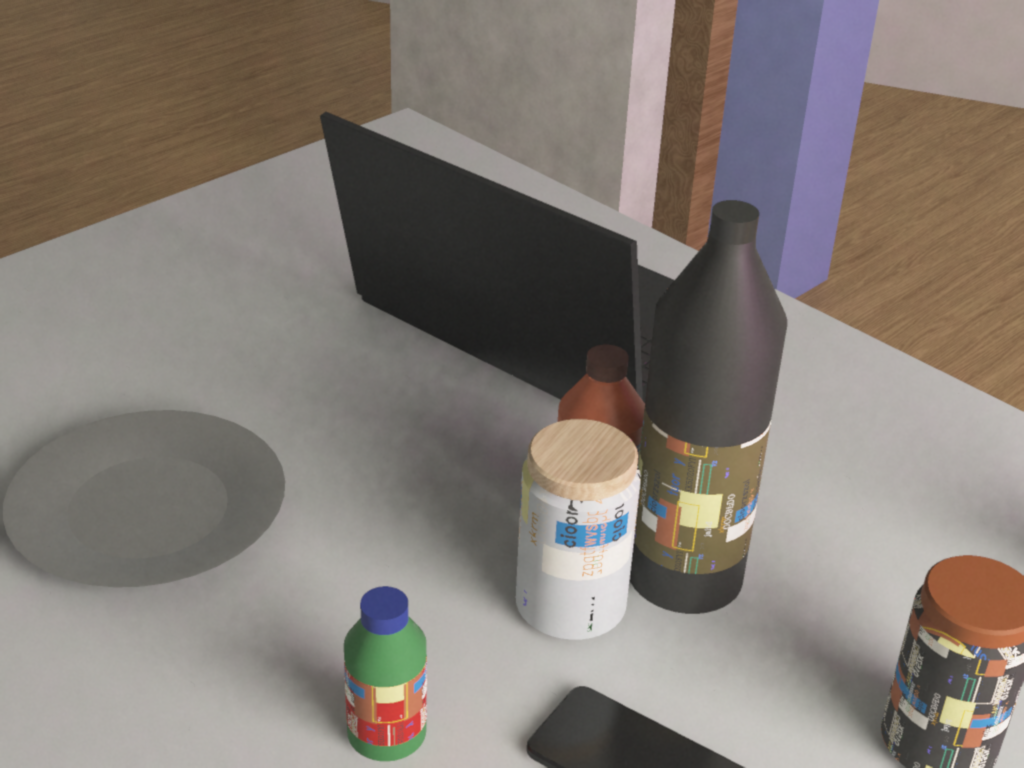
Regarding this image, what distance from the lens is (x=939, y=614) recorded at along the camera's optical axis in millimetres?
898

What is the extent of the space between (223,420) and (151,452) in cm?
6.4

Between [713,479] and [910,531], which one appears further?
[910,531]

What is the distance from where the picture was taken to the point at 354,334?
53.84 inches

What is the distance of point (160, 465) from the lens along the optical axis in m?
1.195

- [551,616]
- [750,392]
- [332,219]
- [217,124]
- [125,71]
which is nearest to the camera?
[750,392]

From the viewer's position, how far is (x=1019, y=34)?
369.2 centimetres

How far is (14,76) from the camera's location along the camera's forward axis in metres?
3.727

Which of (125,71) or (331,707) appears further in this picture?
(125,71)

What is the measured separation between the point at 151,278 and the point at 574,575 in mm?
621

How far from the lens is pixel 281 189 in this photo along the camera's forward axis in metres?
1.590

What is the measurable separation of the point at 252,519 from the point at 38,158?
97.86 inches

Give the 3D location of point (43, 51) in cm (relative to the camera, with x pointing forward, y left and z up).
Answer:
(385.9, 122.3, 86.8)

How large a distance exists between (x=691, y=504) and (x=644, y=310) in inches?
15.85

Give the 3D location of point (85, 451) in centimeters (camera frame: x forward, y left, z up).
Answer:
(119.4, 34.5, -5.5)

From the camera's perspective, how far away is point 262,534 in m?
1.112

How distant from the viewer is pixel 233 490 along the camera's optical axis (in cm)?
117.0
